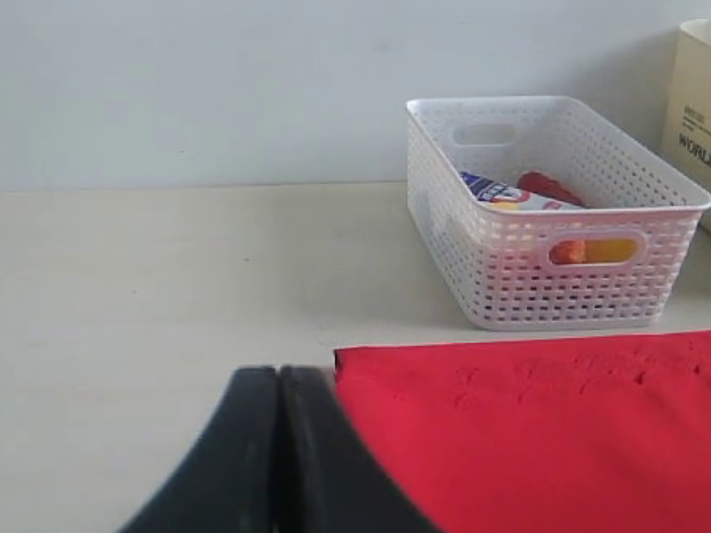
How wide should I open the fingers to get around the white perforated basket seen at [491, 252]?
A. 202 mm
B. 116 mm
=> A. 202 mm
